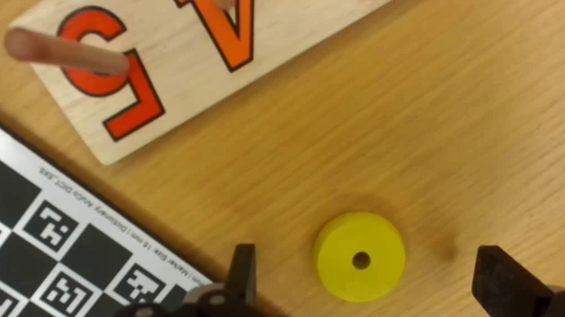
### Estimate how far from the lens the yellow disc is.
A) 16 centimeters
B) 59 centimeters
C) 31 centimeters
A

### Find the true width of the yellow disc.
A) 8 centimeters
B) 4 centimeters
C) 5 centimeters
B

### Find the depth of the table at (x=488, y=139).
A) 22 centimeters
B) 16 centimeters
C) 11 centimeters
B

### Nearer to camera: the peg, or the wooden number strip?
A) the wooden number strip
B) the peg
B

